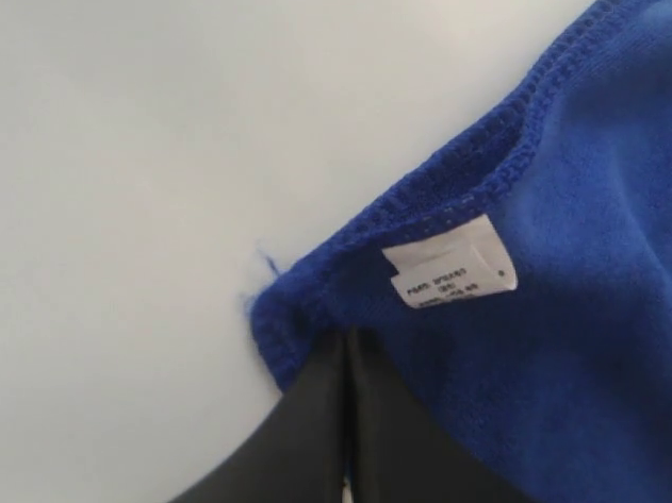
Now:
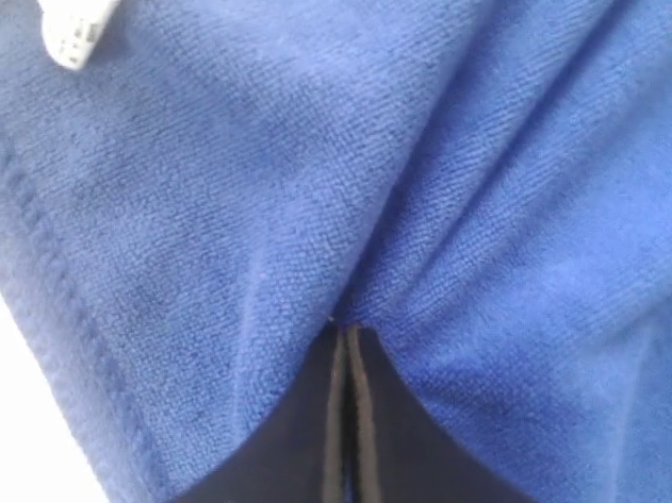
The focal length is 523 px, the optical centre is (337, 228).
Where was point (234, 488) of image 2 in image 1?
on the gripper
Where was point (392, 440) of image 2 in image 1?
on the gripper
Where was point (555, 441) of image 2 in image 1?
out of view
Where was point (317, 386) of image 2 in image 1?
on the gripper
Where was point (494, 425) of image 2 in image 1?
out of view
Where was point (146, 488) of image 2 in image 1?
out of view
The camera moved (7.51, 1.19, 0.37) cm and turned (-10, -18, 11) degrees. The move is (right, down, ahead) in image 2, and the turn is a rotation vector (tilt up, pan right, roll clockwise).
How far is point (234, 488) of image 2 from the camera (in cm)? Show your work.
Match in image 1: it moves with the camera, so can't triangulate
Depth by eye ≈ 6.2 cm
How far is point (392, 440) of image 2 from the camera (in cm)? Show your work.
Match in image 1: it moves with the camera, so can't triangulate
Depth by eye ≈ 7.4 cm
